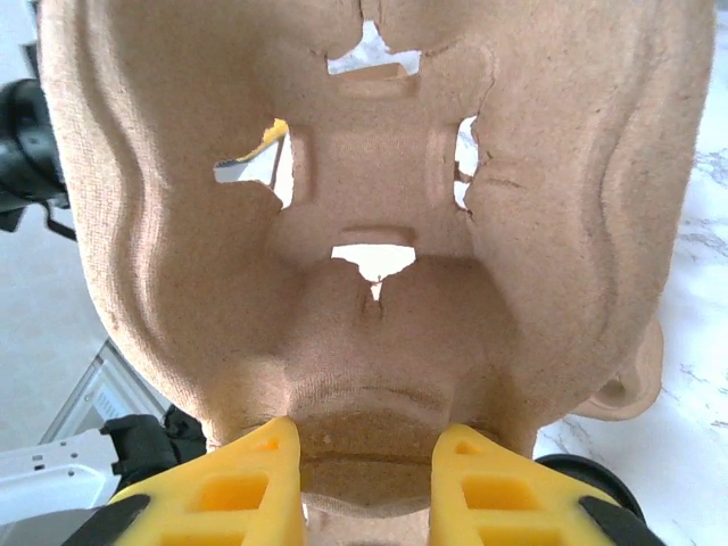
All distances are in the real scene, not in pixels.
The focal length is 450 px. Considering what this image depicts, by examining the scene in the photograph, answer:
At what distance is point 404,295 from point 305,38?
2.30 inches

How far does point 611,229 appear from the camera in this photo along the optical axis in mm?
75

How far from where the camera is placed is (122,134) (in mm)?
73

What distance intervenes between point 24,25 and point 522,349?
65.2 centimetres

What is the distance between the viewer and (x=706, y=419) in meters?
0.371

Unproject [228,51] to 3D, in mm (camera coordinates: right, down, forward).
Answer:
(-26, -44, 86)

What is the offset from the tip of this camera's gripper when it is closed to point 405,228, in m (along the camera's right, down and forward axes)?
(0.010, -0.048, 0.018)

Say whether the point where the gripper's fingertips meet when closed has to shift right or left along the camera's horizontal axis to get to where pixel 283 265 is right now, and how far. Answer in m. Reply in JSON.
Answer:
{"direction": "left", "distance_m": 0.020}

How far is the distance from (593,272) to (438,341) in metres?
0.032

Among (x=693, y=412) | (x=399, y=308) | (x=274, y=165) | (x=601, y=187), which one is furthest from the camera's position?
(x=274, y=165)

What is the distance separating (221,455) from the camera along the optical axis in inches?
2.98

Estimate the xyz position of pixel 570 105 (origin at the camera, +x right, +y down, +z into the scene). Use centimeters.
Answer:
(3.5, -2.9, 7.6)

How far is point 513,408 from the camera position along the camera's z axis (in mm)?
89

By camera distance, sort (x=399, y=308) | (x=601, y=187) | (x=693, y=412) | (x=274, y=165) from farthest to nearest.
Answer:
(x=274, y=165), (x=693, y=412), (x=399, y=308), (x=601, y=187)

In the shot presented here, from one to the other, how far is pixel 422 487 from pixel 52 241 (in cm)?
69.5

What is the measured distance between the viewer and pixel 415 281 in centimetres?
10.6

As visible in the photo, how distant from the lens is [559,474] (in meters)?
0.069

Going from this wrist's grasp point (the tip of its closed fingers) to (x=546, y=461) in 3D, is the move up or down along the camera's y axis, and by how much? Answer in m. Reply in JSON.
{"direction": "down", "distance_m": 0.095}

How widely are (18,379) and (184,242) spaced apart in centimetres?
77.9

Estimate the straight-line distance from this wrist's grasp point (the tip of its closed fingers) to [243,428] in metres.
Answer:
0.027

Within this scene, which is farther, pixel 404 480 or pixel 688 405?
pixel 688 405

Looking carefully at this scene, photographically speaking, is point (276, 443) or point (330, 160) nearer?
point (276, 443)

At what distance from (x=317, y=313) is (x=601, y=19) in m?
0.074

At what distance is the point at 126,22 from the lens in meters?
0.069

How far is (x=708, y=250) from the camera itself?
16.01 inches

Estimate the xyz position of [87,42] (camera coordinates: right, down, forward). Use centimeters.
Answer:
(-4.2, -3.6, 6.7)
